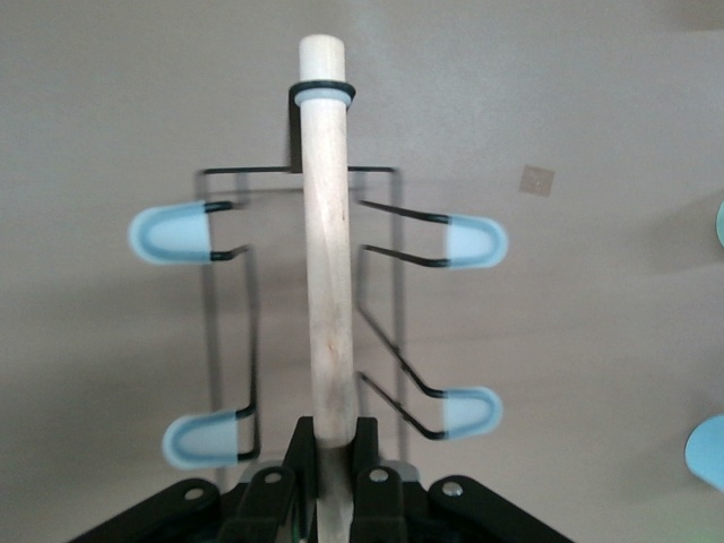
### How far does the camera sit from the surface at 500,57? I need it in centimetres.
36.7 cm.

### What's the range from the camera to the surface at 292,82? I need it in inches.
13.8 in.

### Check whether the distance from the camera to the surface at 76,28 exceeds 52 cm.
Nope.

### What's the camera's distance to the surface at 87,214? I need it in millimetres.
350 mm.

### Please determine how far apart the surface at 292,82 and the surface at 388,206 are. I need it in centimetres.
12.7 cm.

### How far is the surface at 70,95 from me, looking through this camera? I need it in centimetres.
33.2 cm.

